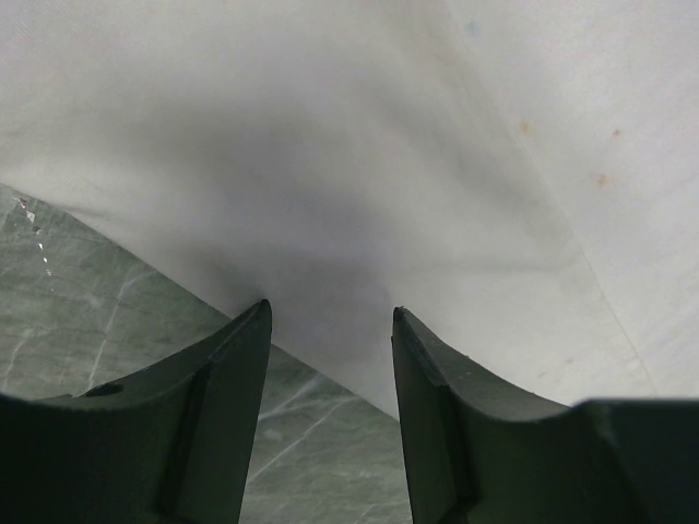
What's the range from the camera to the spot at pixel (x=439, y=68), in cm? Answer in JSON.
Answer: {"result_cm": 13.7}
What's the range from the camera to the spot at pixel (x=253, y=261), in cm? Answer in JSON.
Answer: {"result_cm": 14.5}
What's the range from the camera to the spot at pixel (x=154, y=352), in cm? Answer in JSON.
Answer: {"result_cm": 14.8}
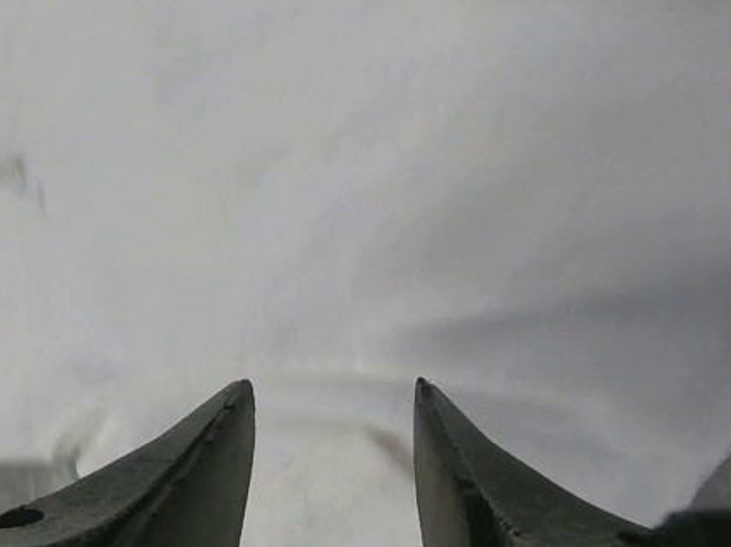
What's the range from the camera to the spot at pixel (x=449, y=257), in cm? Answer in JSON.
Answer: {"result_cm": 18.7}
What's the range from the camera to the spot at pixel (x=21, y=255), in cm? Answer in JSON.
Answer: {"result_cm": 23.8}
What's the range from the camera to the spot at pixel (x=328, y=123), in cm? Answer in JSON.
Answer: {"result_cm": 18.8}
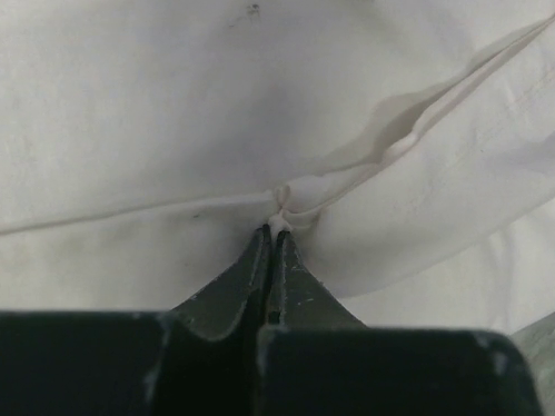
What's the range from the camera to the spot at pixel (x=412, y=107), in cm? Answer in JSON.
Answer: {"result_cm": 16.4}
What's the range from the camera to the spot at pixel (x=211, y=315), in cm? Answer in JSON.
Answer: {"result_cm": 7.9}
What's the range from the camera to the spot at pixel (x=273, y=410), in cm? Answer in JSON.
Answer: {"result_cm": 3.0}
